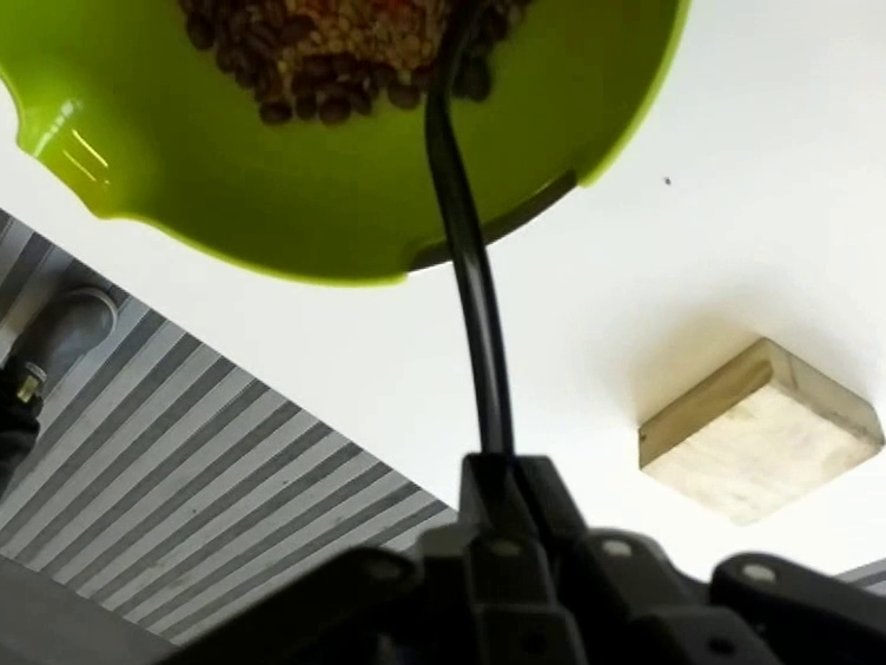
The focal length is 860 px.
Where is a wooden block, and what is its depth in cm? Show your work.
Position in the image: (768, 428)
Endpoints: (680, 492), (837, 383)
Span in the image = √((837 − 680)² + (492 − 383)²) = 191 px
Physical span ≈ 8.1 cm
Distance from the camera = focal length × physical span / span in the image = 860 × 8.1 / 191 = 36.5 cm
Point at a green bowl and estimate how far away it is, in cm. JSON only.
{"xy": [297, 198], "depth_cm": 29.9}
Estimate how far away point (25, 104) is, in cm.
24.6
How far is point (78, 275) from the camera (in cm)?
147.3
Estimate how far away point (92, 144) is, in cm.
26.6
